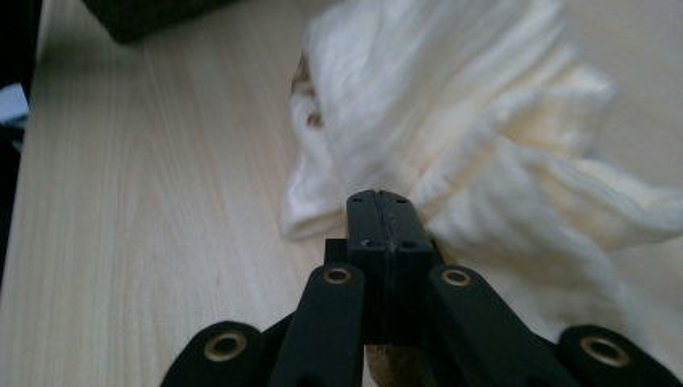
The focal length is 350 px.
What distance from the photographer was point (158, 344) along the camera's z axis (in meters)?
0.136

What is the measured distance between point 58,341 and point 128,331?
0.102ft

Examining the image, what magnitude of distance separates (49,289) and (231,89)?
13.5cm

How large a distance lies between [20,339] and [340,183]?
153 millimetres

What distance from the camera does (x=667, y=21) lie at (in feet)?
0.581

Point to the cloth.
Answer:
(451,121)

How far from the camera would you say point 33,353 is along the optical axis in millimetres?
143

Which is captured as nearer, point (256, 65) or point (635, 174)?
point (635, 174)

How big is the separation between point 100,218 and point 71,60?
0.543ft

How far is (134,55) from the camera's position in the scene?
0.250 m

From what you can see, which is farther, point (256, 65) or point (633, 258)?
point (256, 65)

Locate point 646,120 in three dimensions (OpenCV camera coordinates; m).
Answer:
(0.132, -0.032, 0.150)

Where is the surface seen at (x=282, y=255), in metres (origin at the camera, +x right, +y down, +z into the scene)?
(-0.024, 0.026, 0.147)

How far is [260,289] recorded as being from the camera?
0.141 metres

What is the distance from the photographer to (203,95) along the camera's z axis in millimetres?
211

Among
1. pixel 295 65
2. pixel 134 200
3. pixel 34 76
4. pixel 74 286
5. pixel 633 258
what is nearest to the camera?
pixel 633 258

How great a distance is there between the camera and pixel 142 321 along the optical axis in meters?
0.142

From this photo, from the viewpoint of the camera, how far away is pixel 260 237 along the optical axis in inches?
6.01
